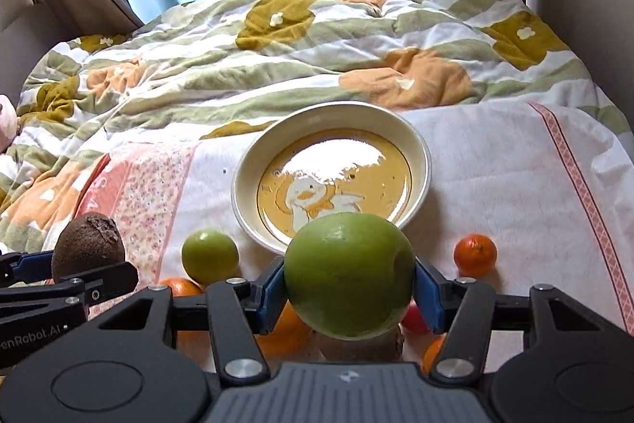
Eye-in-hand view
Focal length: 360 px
<question>In Hebrew reading order, which of the green apple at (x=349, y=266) or the kiwi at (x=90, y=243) would be read last?</question>
<answer>The kiwi.</answer>
<question>Reading across the image the way English is read, which one comes earlier, the green apple or the kiwi?</question>
<answer>The kiwi.</answer>
